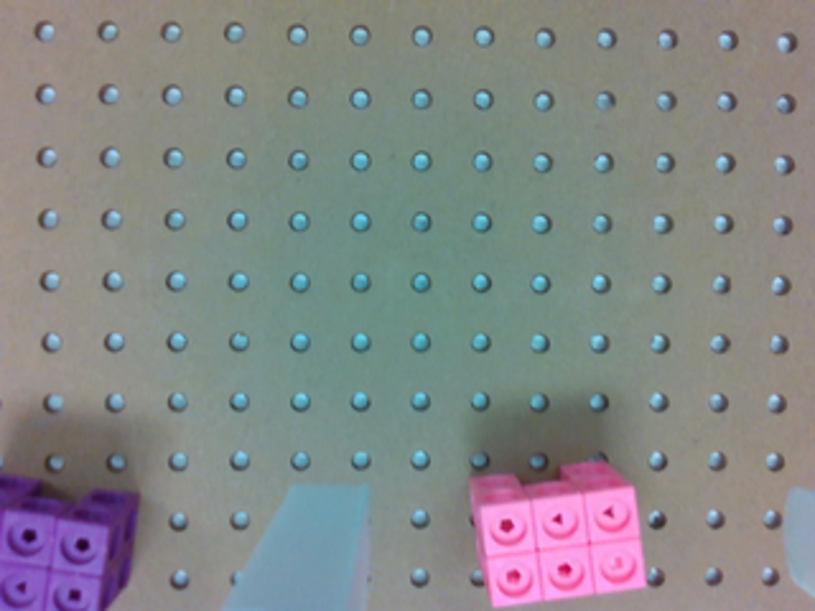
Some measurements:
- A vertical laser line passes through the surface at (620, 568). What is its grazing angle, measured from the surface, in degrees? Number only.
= 87
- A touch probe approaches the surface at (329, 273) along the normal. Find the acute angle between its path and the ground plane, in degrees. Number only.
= 90
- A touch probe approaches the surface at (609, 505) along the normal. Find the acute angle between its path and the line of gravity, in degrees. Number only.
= 8
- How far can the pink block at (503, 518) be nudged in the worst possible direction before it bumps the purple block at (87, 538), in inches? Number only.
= 5
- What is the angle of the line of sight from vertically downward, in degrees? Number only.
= 4
